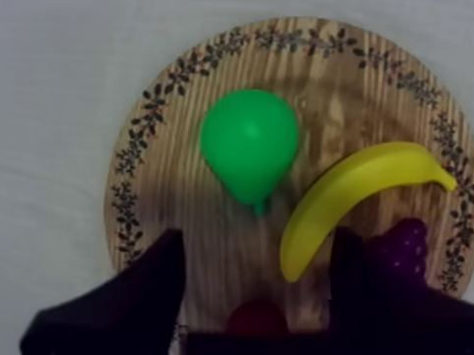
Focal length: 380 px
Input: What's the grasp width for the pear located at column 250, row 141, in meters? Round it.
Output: Approximately 0.07 meters
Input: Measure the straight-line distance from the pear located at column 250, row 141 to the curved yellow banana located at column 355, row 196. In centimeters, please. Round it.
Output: Approximately 9 centimeters
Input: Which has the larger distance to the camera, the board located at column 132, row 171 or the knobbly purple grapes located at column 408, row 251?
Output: The board
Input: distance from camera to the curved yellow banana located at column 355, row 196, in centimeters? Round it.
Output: Approximately 27 centimeters
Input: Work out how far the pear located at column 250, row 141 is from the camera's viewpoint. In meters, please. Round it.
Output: Approximately 0.25 meters
